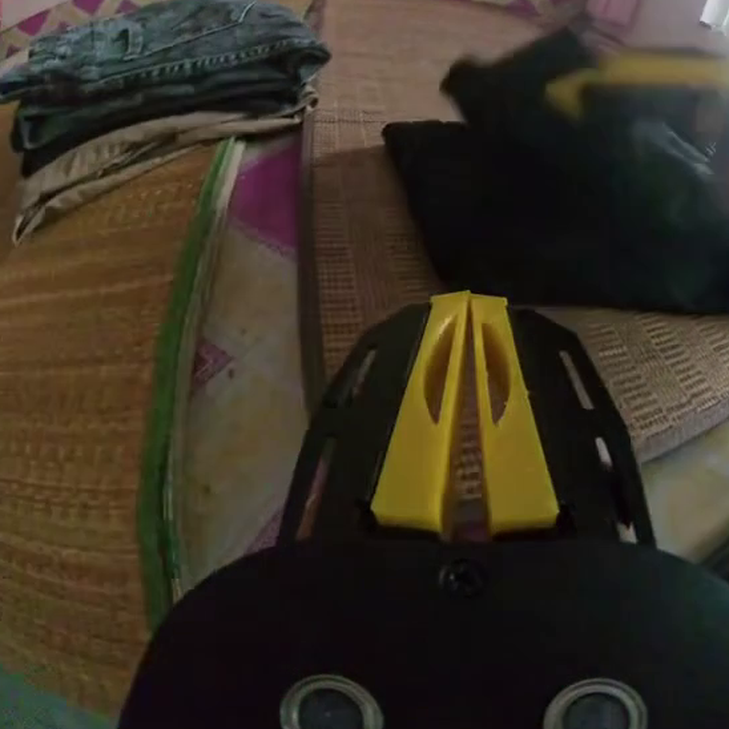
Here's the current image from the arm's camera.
**Question:** Of the surface at (269, 426) and the surface at (224, 579), is the latter farther from the camera? Reply YES or NO.
**Answer:** NO

**Question:** For this image, determine the depth of the surface at (527, 515).
**Answer:** approximately 62 millimeters

**Question:** Find the real distance, not the image one, between the surface at (527, 515) and the surface at (258, 250).
**Answer:** approximately 306 millimeters

**Question:** So how far away from us is the surface at (180, 246) in this picture?
**Answer:** approximately 289 millimeters

**Question:** For this image, determine the depth of the surface at (448, 154).
**Answer:** approximately 306 millimeters

**Question:** If I drew a straight line from the surface at (224, 579) to the surface at (448, 154), how long would it be?
**Answer:** approximately 349 millimeters

**Question:** How far does the camera sit from the surface at (668, 329)?
**Answer:** approximately 252 millimeters

**Question:** Estimate the distance between the camera and the surface at (258, 250).
**Answer:** approximately 316 millimeters

